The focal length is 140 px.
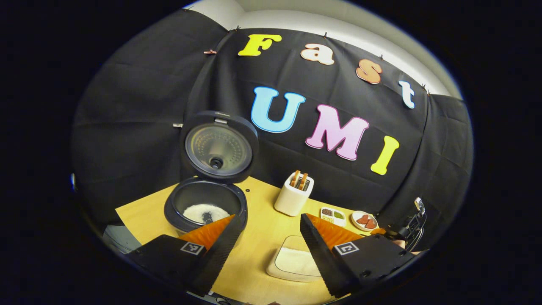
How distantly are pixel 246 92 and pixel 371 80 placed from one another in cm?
88.2

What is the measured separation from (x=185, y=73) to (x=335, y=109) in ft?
3.473

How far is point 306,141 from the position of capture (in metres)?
0.776

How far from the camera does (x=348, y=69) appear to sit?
24.40 inches

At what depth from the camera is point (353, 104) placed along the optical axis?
674mm

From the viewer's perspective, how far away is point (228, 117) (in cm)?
30.1

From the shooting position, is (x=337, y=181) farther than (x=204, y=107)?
No

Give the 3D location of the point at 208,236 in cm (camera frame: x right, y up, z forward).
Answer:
(-5.4, -7.9, 8.7)

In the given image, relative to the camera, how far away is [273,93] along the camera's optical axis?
76.3 centimetres

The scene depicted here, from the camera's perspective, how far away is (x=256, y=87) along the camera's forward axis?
30.42 inches

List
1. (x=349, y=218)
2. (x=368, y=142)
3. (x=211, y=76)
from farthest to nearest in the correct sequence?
(x=211, y=76) > (x=368, y=142) > (x=349, y=218)

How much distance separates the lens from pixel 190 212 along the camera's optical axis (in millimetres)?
360

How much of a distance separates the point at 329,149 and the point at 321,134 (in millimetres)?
112

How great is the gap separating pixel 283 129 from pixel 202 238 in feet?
2.506

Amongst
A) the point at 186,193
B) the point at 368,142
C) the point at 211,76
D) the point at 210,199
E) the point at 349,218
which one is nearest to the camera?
the point at 186,193

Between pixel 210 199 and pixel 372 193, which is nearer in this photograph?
pixel 210 199

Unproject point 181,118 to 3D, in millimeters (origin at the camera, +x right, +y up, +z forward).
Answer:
(-664, 309, 817)

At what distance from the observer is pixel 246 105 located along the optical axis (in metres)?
0.806

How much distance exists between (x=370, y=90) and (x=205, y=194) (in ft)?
3.677

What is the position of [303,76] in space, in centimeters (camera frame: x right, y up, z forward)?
(20.9, 56.7, 70.4)

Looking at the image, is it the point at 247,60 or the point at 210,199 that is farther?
the point at 247,60

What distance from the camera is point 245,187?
0.728 m

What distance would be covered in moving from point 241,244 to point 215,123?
0.434 metres
